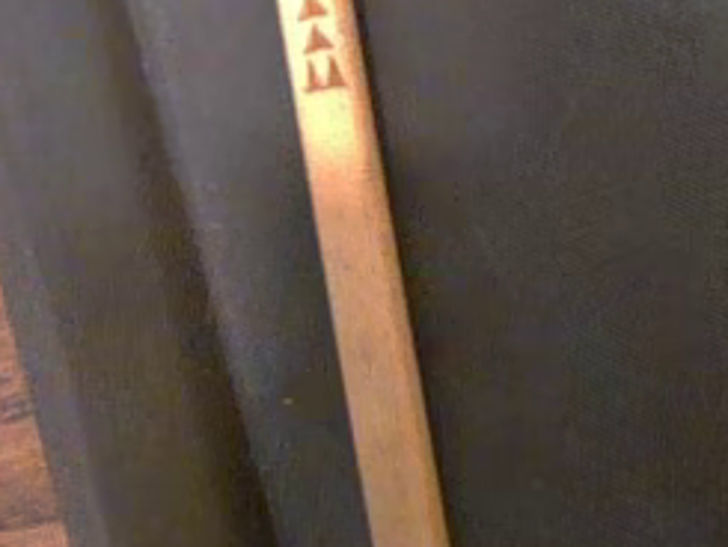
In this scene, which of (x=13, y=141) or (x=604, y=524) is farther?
(x=13, y=141)

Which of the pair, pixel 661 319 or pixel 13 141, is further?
pixel 13 141

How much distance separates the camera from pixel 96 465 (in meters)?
0.114

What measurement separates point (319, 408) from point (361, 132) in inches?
1.16

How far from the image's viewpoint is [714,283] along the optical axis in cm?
9.2

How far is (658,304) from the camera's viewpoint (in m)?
0.093

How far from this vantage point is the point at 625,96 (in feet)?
0.317

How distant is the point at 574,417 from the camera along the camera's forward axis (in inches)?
3.77

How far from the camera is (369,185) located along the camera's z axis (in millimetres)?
102

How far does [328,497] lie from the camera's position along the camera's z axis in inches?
4.11

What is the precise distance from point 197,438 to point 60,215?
0.030 metres

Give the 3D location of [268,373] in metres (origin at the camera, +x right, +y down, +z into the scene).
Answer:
(-0.010, 0.011, 0.108)

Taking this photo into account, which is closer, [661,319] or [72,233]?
[661,319]

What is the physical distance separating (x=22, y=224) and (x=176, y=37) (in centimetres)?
2.7

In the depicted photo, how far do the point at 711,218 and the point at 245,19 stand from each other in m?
0.056

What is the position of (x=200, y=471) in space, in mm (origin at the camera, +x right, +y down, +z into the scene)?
(-17, 22, 110)

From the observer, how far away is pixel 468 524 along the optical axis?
0.099 m

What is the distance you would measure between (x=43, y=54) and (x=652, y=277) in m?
0.073

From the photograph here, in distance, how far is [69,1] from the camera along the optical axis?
0.120 metres

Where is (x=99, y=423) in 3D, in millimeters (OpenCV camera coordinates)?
(-28, 17, 114)
